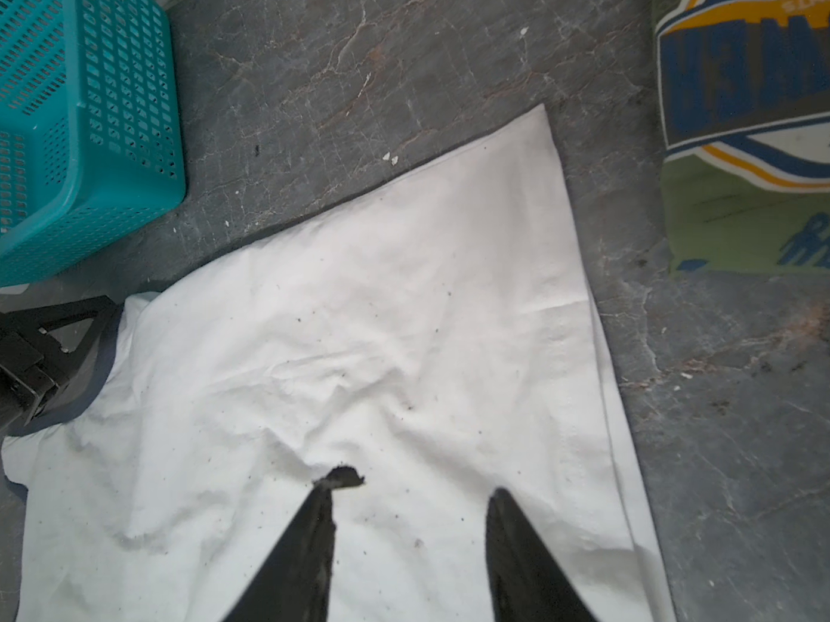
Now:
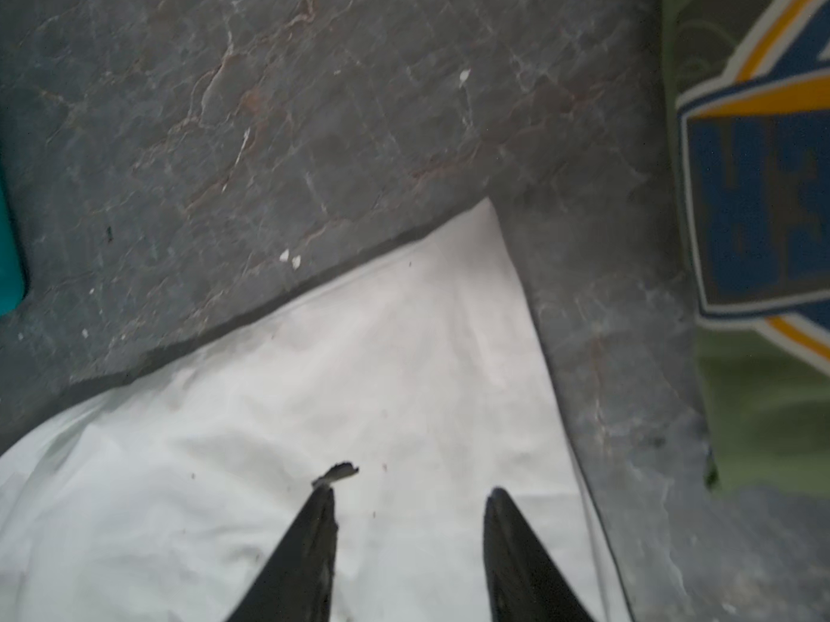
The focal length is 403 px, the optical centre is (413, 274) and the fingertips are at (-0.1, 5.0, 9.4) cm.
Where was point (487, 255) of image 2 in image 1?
[539, 138]
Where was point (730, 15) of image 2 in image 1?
out of view
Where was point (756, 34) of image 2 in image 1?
out of view
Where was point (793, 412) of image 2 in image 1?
[716, 200]
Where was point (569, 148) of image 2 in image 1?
[591, 73]
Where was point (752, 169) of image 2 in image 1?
[694, 58]
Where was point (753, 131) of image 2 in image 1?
[694, 36]
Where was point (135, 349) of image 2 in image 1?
[264, 230]
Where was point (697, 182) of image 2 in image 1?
[664, 70]
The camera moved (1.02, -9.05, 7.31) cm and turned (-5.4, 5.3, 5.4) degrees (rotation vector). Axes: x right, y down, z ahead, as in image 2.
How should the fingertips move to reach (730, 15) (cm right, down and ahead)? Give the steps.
Same point in image 1: out of view, so can't triangulate
Estimated depth ≈ 10.3 cm
Right of the camera ≈ 8.1 cm
Down from the camera ≈ -6.2 cm
From the fingertips = (right, down, depth) - fingertips = (8.1, -6.2, 10.3) - (-0.1, 5.0, 9.4) = (8.2, -11.2, 0.9) cm
Would the fingertips close on that exact spot? no
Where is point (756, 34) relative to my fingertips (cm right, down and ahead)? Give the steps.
Same point in image 1: out of view, so can't triangulate
Estimated depth ≈ 10.0 cm
Right of the camera ≈ 8.6 cm
Down from the camera ≈ -5.6 cm
From the fingertips = (right, down, depth) - fingertips = (8.6, -5.6, 10.0) - (-0.1, 5.0, 9.4) = (8.7, -10.6, 0.6) cm
Would the fingertips close on that exact spot? no
